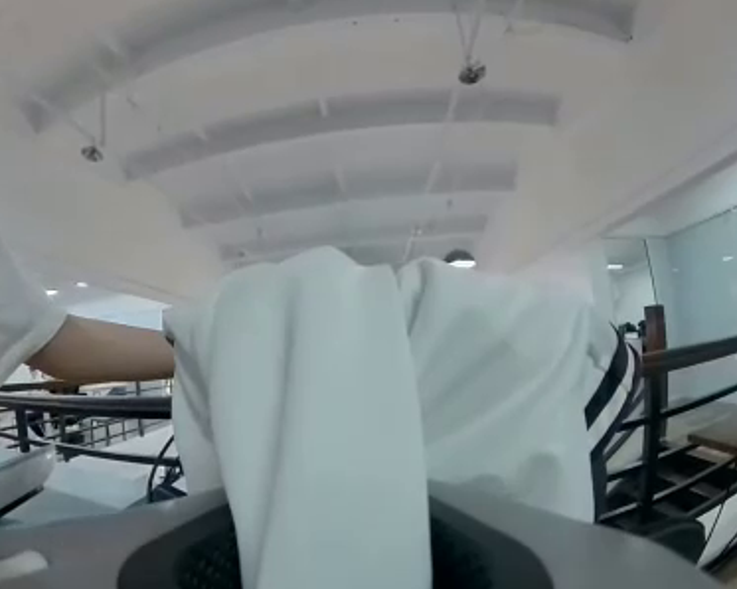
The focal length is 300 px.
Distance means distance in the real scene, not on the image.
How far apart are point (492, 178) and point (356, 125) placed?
2.357 meters

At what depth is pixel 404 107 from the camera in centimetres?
317.5

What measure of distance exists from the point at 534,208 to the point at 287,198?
3761 mm

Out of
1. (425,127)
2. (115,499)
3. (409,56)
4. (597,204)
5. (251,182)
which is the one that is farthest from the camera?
(251,182)

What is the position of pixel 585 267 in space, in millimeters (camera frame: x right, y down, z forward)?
(2783, -399, 3445)

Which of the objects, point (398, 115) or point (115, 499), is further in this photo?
point (398, 115)

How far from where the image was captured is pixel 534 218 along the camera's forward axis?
427.6cm

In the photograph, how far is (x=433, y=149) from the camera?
383.1 centimetres

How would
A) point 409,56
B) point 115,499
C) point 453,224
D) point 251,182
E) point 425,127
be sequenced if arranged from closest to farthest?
1. point 115,499
2. point 409,56
3. point 425,127
4. point 251,182
5. point 453,224

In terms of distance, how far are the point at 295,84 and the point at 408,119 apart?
52.54 inches

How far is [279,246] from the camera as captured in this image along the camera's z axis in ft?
19.038

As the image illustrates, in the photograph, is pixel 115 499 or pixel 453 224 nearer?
pixel 115 499

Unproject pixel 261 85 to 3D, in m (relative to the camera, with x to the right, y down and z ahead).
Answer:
(-1.020, -2.123, 2.627)

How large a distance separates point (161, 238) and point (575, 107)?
232.60 inches

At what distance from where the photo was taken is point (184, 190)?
12.803 ft

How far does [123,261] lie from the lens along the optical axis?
350.1cm

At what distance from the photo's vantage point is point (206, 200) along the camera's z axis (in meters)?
4.226

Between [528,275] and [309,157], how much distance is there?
3.903 metres

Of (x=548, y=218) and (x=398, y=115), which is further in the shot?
(x=548, y=218)

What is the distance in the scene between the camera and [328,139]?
3.503 m

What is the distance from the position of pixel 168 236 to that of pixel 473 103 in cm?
473.7

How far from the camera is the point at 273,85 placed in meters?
2.666

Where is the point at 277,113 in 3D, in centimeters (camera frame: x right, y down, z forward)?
(-97.8, -205.3, 305.8)
